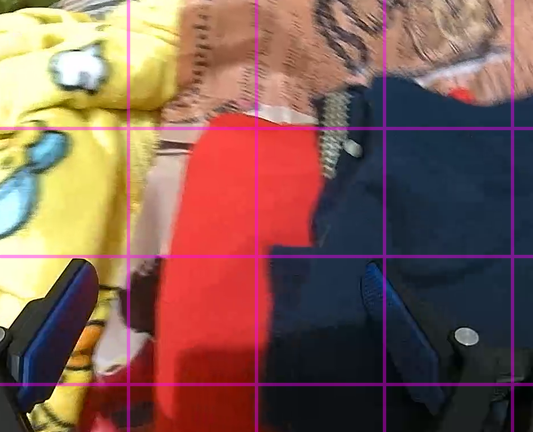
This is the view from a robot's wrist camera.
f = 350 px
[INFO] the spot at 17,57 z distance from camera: 19 cm.
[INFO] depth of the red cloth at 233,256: 17 cm.
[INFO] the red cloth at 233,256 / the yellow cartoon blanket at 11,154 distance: 13 cm.
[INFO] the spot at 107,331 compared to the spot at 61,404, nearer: The spot at 61,404.
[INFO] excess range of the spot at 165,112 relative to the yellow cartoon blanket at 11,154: 11 cm.
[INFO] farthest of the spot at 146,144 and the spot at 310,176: The spot at 146,144.
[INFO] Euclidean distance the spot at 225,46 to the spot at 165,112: 7 cm.
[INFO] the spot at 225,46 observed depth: 25 cm.
